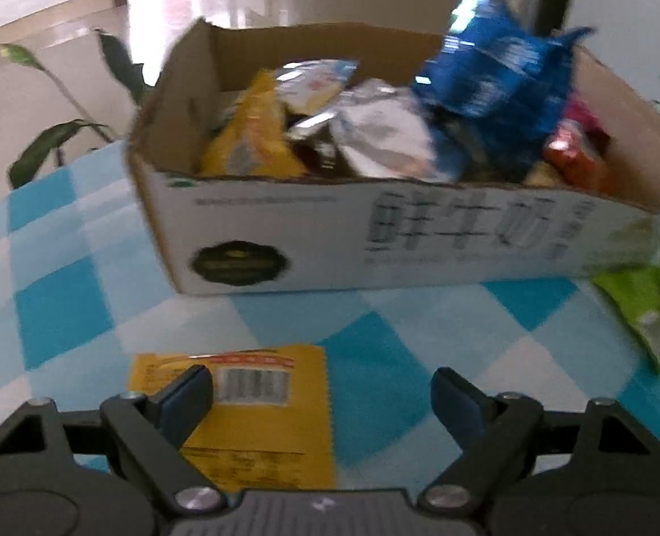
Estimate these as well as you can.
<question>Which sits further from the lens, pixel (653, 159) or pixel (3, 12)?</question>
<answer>pixel (3, 12)</answer>
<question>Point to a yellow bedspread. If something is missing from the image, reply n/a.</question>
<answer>n/a</answer>
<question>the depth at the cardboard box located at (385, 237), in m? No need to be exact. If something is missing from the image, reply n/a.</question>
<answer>about 0.17 metres</answer>
